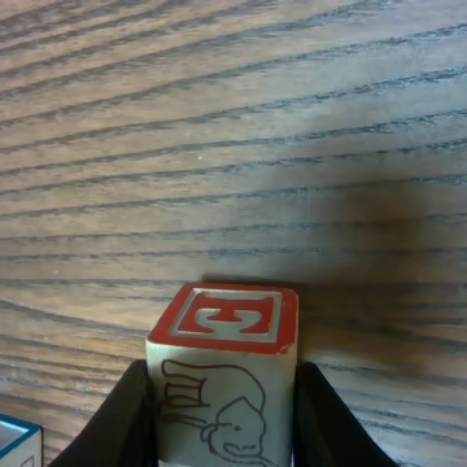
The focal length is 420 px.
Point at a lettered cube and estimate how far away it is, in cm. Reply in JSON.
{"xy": [223, 335], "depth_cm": 8.5}
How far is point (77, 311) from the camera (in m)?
0.132
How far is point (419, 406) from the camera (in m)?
0.106
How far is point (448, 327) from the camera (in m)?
0.102
